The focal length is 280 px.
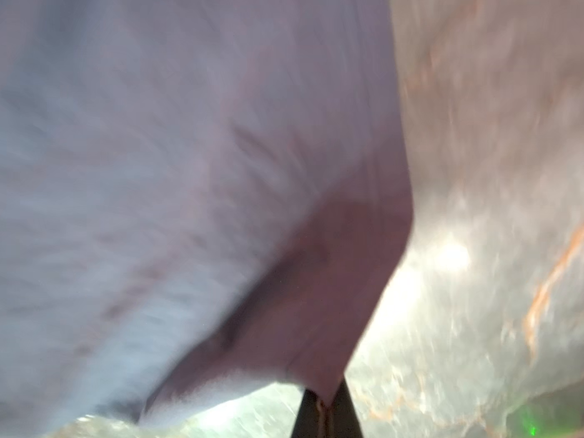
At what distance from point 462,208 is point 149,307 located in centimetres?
20.0

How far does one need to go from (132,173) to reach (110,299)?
8.1 cm

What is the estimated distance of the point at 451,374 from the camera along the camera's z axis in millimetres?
161

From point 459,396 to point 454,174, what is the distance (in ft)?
0.42

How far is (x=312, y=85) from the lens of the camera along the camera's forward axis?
0.15 m

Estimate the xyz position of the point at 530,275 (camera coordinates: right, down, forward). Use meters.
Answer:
(0.133, 0.029, 0.142)

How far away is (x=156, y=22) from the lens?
6.19 inches

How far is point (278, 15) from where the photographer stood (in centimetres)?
14.5

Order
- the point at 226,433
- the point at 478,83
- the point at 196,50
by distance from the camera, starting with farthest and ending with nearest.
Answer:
the point at 226,433 > the point at 196,50 > the point at 478,83

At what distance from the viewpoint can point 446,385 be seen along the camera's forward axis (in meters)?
0.16

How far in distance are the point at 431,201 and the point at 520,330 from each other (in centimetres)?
8.9

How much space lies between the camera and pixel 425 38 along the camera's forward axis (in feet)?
0.45

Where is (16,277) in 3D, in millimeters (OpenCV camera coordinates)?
(-182, 37, 208)

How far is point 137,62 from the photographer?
0.16 m

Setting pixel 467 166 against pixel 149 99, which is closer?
pixel 467 166

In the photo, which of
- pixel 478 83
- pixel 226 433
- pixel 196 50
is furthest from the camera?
pixel 226 433

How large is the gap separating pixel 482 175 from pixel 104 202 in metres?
0.22

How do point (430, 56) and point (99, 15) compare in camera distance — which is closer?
point (430, 56)

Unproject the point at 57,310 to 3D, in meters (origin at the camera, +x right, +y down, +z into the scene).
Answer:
(-0.157, 0.058, 0.207)

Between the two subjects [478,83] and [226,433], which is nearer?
[478,83]

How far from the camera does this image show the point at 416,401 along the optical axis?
170 mm

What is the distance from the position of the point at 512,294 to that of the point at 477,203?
0.05 m

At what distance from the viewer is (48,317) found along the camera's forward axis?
0.691 ft
